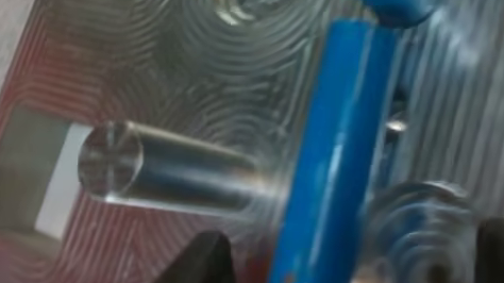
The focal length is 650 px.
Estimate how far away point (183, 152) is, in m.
0.142
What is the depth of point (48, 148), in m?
0.221
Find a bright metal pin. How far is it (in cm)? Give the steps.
Pixel: (168, 164)
Edge pixels: (171, 210), (181, 135)
Apparent span = √((181 - 171)² + (210 - 135)²) = 76 px
True span ≈ 1.7 cm
Depth = focal length · true span / apparent span = 650 · 1.7 / 76 = 14.5 cm
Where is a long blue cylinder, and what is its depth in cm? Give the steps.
Pixel: (332, 160)
Edge pixels: (297, 160), (368, 177)
Apparent span = √((368 - 297)² + (177 - 160)²) = 73 px
True span ≈ 1.6 cm
Depth = focal length · true span / apparent span = 650 · 1.6 / 73 = 14.2 cm
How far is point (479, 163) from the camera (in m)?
0.142
